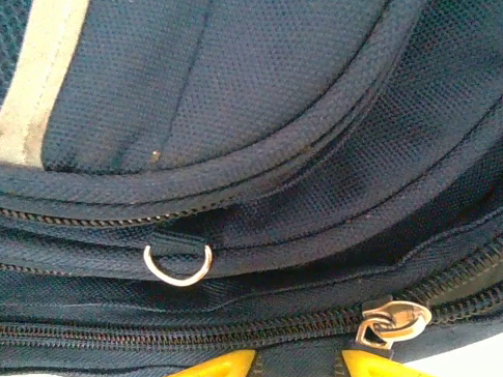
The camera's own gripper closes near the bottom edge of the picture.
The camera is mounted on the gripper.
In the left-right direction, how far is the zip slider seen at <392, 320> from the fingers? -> Right by 2.1 cm
